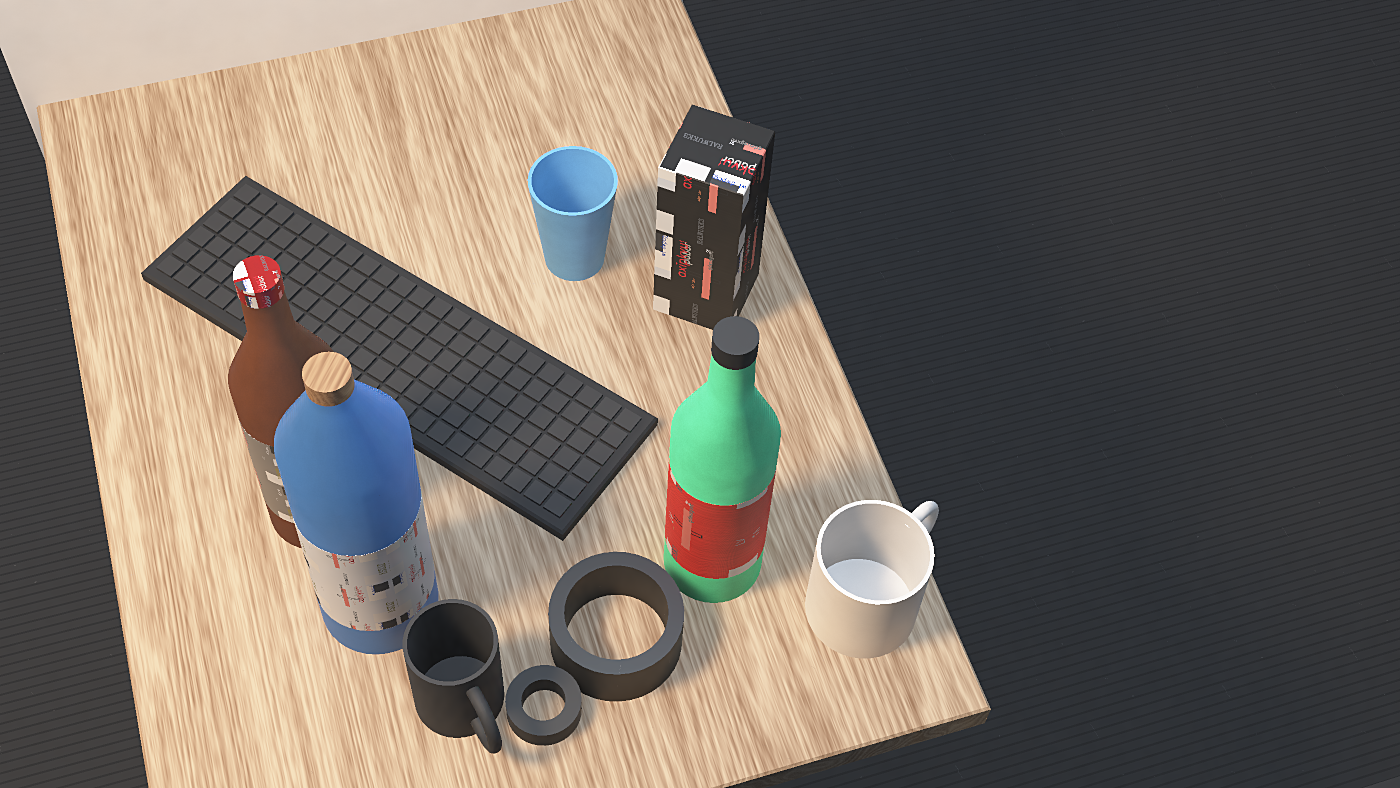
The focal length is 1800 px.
[request] Give the 3D distance separating the keyboard near (419, 356) and the surface at (976, 395). [feet] Roughly is fine. Number only.
[reply] 4
[request] Give the 3D distance separating the surface at (369, 367) and the surface at (46, 246). [feet] Roughly is fine. Number only.
[reply] 4
[request] Along the viewing direction, how far away is the surface at (46, 246)? [feet] Roughly is fine. Number only.
[reply] 9
[request] What depth would a depth sensor at the camera report for the bottle near (356, 505)? [feet] Roughly is fine. Number only.
[reply] 4
[request] Looking at this photo, what's the depth of the keyboard near (419, 356)? [feet] Roughly is fine. Number only.
[reply] 5
